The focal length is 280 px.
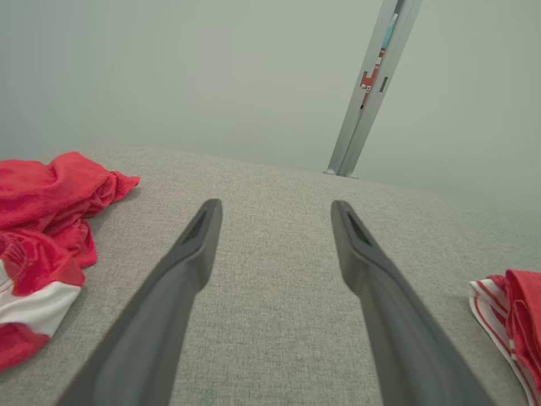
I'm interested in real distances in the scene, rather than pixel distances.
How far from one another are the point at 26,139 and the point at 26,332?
79.4 centimetres

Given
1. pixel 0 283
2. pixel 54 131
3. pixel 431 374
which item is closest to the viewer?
pixel 431 374

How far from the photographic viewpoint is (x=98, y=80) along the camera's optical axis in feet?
2.054

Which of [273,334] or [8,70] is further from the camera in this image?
[8,70]

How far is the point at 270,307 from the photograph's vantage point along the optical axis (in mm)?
217

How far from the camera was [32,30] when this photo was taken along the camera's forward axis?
1.841ft

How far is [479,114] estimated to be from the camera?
67.2 centimetres

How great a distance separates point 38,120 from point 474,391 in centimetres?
92.5

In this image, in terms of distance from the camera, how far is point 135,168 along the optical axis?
0.349 m

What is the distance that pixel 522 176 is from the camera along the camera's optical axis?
0.771 meters

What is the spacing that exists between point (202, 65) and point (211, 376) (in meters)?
0.620

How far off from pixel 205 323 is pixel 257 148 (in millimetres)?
574

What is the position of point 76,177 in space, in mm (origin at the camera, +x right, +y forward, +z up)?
(-159, 221, 21)

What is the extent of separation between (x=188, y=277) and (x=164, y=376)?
0.024 meters

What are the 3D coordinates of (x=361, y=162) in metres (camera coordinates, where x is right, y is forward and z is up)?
(0.250, 0.753, 0.111)

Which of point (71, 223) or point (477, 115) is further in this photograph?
point (477, 115)

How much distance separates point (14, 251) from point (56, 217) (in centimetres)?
6.0

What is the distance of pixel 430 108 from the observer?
26.27 inches

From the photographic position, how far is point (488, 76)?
62.5cm

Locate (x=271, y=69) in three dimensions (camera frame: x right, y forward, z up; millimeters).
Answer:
(4, 618, 305)

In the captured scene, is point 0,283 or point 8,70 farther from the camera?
point 8,70

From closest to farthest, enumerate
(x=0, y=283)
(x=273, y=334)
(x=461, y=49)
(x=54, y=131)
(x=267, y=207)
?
(x=0, y=283)
(x=273, y=334)
(x=267, y=207)
(x=461, y=49)
(x=54, y=131)

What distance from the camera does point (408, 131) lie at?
2.297ft
